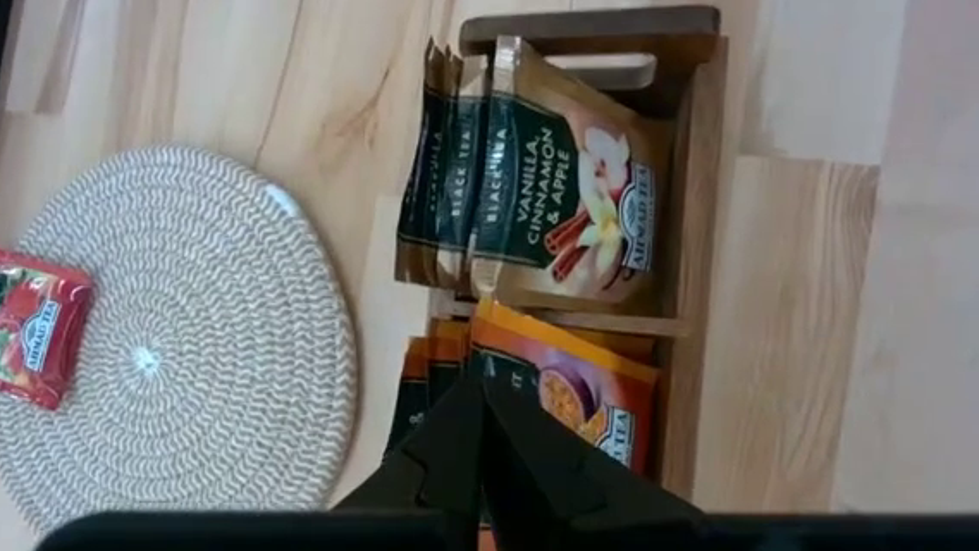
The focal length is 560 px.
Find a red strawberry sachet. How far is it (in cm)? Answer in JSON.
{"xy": [24, 302], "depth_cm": 26.1}
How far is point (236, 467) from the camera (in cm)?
23.1
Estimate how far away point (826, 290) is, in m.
0.18
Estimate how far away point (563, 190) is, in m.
0.15
